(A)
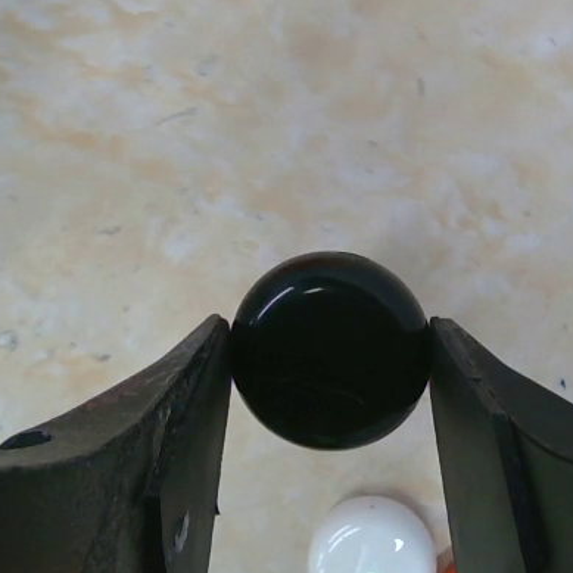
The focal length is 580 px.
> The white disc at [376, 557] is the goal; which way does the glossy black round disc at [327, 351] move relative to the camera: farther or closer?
Farther
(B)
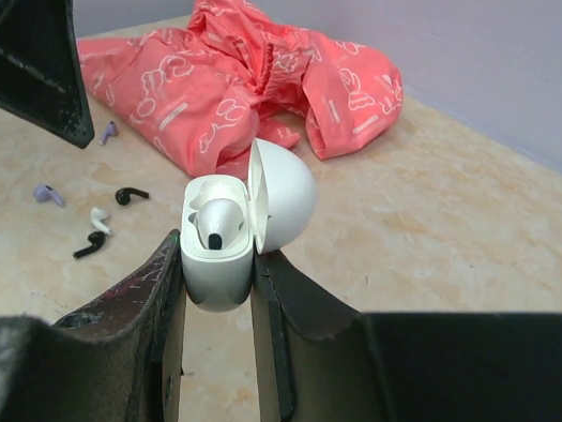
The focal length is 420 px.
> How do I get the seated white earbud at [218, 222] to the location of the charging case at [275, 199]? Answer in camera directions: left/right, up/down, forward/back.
0.015 m right, 0.006 m up, 0.006 m back
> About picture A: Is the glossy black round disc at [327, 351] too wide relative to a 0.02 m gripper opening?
Yes
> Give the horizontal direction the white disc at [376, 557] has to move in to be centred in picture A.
Left
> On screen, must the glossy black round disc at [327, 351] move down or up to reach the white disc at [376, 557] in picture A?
Down
